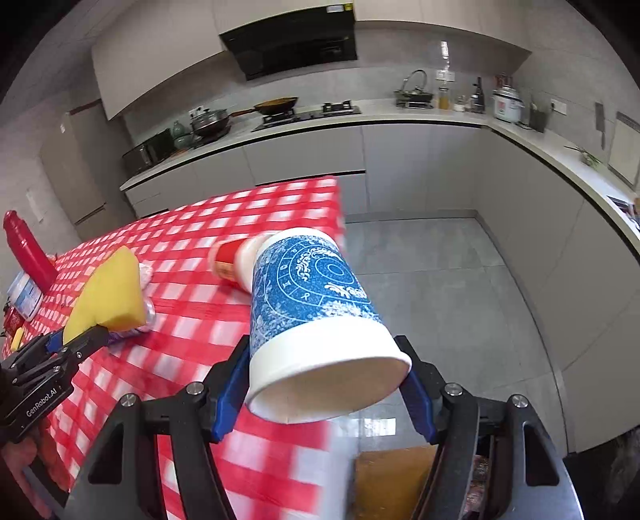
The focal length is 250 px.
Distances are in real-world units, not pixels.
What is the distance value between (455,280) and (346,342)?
144.7 centimetres

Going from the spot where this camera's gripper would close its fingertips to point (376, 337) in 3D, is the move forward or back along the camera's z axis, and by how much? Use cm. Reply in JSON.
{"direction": "back", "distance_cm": 5.1}

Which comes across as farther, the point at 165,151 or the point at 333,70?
the point at 165,151

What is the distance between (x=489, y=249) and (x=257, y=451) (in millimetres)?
1762

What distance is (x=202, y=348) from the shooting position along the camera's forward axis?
23.6cm

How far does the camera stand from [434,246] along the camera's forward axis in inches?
59.86

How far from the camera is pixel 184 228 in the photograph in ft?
1.466

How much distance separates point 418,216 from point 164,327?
5.861 ft

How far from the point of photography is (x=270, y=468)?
145 millimetres

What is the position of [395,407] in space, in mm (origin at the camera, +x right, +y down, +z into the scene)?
(308, 561, 914)

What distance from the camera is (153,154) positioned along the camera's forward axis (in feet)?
5.039

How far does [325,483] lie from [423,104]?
1939 mm

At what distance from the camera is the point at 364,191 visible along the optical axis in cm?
160.5

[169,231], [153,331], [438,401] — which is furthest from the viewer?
[169,231]

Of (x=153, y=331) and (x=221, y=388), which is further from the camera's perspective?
(x=153, y=331)

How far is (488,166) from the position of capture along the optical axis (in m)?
1.245

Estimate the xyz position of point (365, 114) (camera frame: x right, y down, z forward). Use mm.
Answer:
(257, -980, 1253)

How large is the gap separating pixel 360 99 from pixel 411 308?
159.7 centimetres

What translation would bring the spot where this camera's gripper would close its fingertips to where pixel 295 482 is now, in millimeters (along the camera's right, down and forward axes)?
(-21, 119, 7)

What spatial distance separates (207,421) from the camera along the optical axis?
6.1cm

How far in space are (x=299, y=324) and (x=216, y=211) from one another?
0.463 meters

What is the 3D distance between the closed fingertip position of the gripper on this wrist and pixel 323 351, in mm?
61

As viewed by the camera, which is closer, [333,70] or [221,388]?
[221,388]

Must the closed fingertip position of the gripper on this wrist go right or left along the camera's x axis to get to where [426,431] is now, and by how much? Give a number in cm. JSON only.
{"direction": "right", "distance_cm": 3.3}

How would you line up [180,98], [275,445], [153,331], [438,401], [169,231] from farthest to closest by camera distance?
[180,98], [169,231], [153,331], [275,445], [438,401]

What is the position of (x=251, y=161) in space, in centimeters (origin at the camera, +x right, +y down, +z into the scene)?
(-47.0, -75.7, 146.6)

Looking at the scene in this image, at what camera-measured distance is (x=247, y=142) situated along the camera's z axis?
139.2 cm
